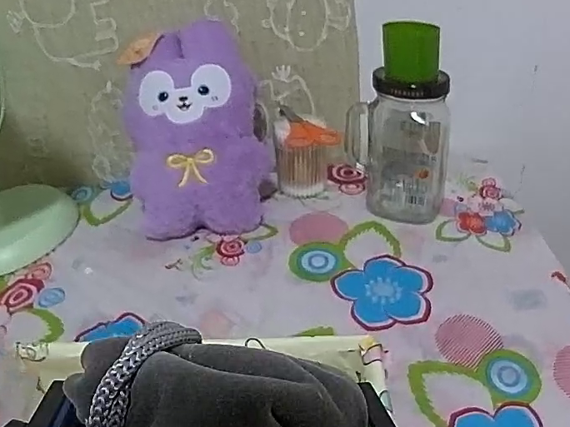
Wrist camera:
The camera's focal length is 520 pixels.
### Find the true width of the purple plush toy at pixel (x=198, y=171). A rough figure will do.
12 cm

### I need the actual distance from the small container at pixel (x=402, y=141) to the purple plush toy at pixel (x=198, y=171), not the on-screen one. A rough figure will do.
19 cm

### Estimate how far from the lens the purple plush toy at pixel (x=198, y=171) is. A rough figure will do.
47 cm

